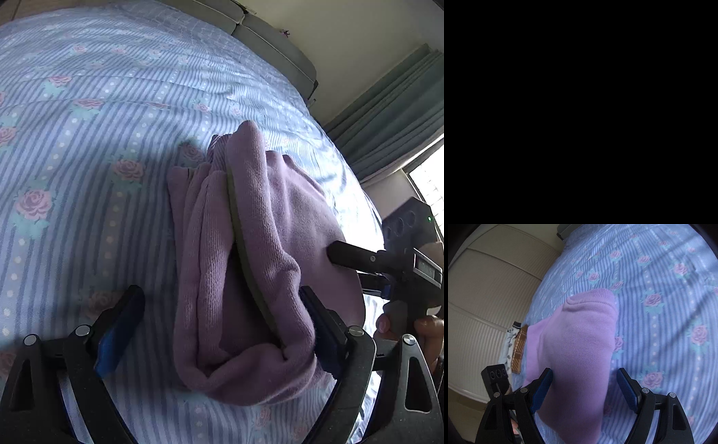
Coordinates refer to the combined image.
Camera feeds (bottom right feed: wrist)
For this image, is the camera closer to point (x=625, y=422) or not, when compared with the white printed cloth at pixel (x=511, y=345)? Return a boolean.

True

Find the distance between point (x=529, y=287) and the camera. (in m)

1.184 meters.

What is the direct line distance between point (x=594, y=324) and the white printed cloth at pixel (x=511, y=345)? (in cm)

46.1 centimeters.

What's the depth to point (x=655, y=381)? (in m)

0.077 meters.

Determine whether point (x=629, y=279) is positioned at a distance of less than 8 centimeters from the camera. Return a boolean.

False

